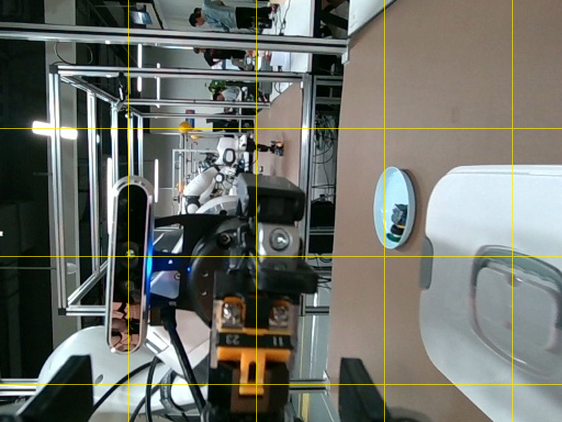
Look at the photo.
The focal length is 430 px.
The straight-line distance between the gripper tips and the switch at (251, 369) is 0.047 metres.
